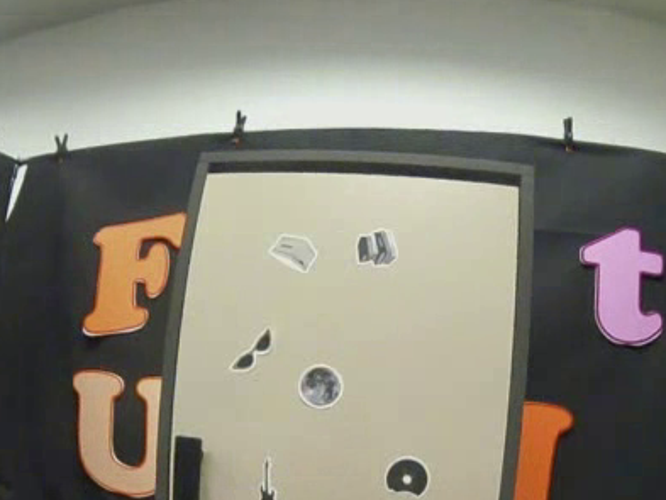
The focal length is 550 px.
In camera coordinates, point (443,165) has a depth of 25 inches.
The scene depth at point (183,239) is 25 inches.
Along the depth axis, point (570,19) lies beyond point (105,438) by 16 inches.
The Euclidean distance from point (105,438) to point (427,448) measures 36 inches.
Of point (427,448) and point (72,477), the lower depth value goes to point (427,448).
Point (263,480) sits 21 inches from the camera.
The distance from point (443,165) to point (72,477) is 46 inches.
